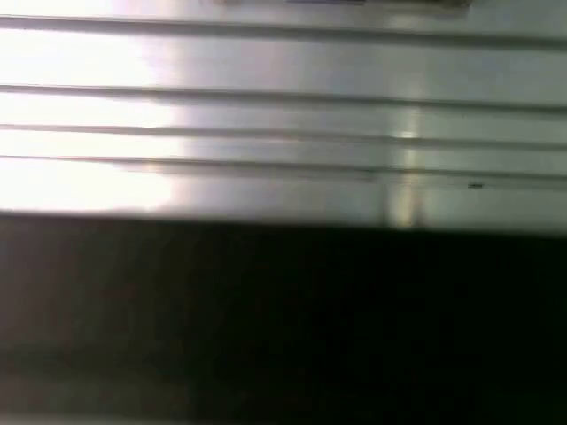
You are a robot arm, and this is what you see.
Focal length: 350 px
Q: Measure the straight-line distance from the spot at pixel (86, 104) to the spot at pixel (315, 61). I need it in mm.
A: 136 mm.
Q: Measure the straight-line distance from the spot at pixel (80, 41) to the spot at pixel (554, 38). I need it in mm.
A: 274 mm.
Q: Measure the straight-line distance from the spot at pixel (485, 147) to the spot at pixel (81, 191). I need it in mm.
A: 241 mm.
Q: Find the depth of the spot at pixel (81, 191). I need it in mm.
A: 209 mm.
